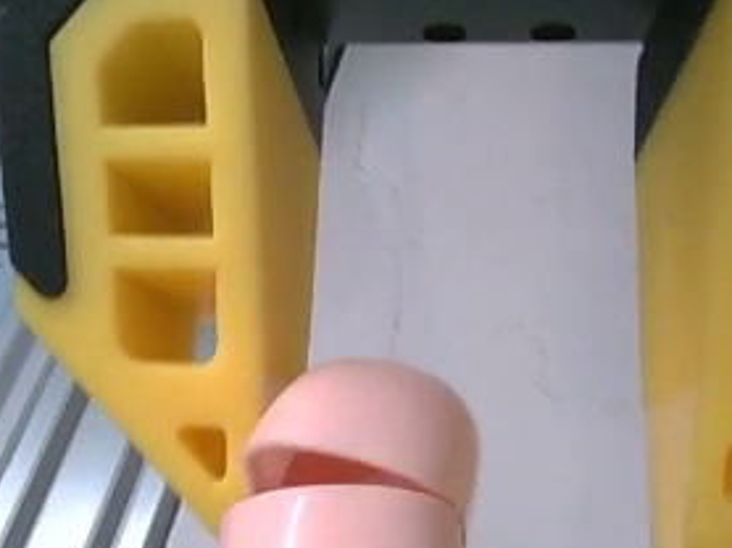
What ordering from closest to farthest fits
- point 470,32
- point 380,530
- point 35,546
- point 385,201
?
point 380,530
point 470,32
point 35,546
point 385,201

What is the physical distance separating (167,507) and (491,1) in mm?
225

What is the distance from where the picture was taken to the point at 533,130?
1.359ft

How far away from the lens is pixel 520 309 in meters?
0.353

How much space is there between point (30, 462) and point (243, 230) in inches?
10.49

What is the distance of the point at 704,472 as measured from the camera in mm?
99

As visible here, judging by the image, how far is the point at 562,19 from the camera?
14.5 cm

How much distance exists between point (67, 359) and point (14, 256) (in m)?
0.012

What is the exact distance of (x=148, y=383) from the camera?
0.103m

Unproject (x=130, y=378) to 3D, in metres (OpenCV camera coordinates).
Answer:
(-0.024, 0.011, 0.103)

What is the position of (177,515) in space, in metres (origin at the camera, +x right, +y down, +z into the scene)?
(-0.059, 0.075, 0.315)

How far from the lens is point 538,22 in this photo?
146 millimetres

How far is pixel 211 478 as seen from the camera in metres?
0.105

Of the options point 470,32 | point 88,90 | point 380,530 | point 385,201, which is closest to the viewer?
point 380,530

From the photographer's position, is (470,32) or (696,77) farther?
(470,32)

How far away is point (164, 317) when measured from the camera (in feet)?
0.352

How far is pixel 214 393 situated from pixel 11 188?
29 millimetres

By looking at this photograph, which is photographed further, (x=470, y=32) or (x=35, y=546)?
(x=35, y=546)

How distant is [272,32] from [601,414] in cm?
23.6

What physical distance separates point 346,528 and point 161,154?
0.043 m

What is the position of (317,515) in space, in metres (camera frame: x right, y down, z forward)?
(-0.004, 0.018, 0.077)

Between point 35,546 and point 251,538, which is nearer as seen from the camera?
point 251,538

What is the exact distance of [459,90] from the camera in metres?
0.438
